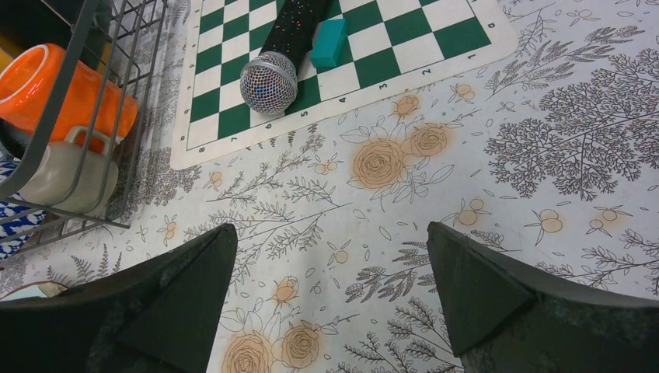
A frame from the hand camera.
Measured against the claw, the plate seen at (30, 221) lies left.
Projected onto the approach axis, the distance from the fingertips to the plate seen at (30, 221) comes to 0.11 m.
